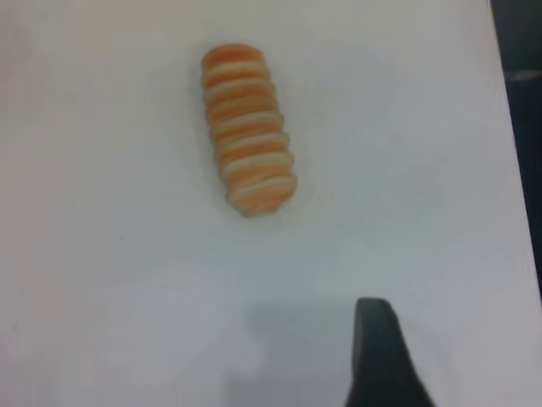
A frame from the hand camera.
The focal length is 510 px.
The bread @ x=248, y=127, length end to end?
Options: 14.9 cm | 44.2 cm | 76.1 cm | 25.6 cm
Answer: 14.9 cm
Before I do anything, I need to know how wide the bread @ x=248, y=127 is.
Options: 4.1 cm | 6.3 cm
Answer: 6.3 cm
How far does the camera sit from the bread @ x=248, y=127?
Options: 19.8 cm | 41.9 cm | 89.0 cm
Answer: 41.9 cm
